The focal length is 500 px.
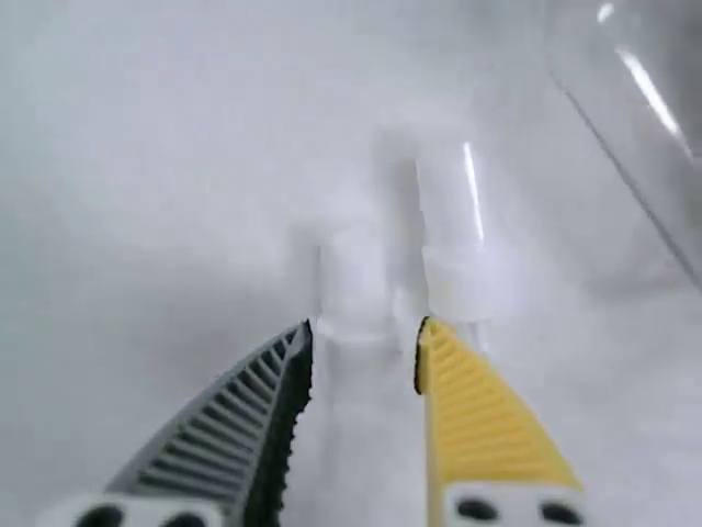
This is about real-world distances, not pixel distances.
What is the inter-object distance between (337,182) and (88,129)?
0.05 metres

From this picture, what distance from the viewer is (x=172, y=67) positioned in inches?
3.82

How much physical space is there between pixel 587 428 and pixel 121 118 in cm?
15.1

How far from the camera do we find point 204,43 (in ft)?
0.31

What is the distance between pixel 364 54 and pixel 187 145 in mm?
41

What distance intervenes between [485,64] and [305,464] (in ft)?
0.40

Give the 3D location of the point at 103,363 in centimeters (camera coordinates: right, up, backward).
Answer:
(-6.2, -2.7, -12.8)

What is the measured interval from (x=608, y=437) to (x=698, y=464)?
0.119ft

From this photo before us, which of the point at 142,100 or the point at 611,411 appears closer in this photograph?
the point at 142,100

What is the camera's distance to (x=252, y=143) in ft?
0.34

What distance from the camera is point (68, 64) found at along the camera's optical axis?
96 millimetres

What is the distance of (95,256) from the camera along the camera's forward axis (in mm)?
114

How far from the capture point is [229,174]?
107mm

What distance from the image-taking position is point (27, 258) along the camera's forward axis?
4.46 inches

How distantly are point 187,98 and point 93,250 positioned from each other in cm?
4.2

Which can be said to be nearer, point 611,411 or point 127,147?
point 127,147

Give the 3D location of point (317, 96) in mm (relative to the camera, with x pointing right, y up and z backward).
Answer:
(-5, 33, -101)

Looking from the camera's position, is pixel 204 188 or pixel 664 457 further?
pixel 664 457

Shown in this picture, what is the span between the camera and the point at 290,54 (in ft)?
0.32

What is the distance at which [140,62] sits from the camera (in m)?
0.10

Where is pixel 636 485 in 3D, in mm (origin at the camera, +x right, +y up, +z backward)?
(97, -74, -163)
